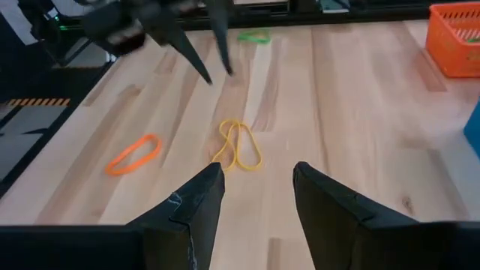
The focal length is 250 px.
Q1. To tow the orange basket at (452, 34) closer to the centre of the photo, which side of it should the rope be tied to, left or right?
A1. left

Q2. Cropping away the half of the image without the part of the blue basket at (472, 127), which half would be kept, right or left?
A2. right

